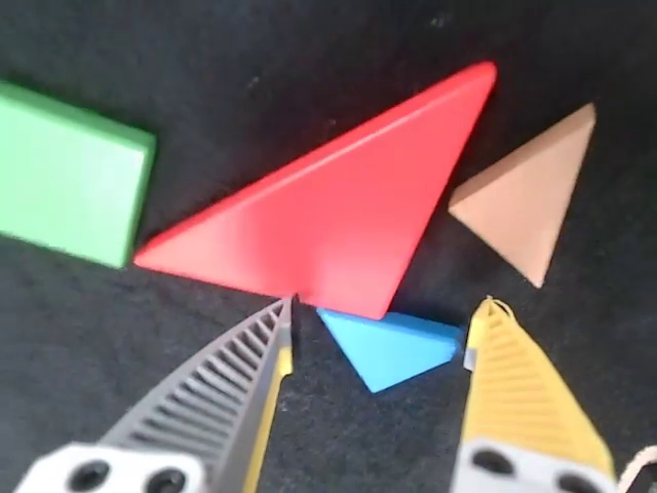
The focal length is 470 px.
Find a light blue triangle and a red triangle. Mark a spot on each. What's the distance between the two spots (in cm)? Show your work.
Light blue triangle: at (389, 348), depth ≈ 13.3 cm
Red triangle: at (329, 211), depth ≈ 11.4 cm
Offset across the image ≈ 4.2 cm
Depth offset = 13.3 - 11.4 = 1.9 cm
Straight-line distance = √(offset across the image² + depth offset²) = √(4.2² + 1.9²) = 4.6 cm
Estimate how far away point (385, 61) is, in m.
0.11
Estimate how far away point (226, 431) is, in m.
0.08
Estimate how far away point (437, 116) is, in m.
0.10
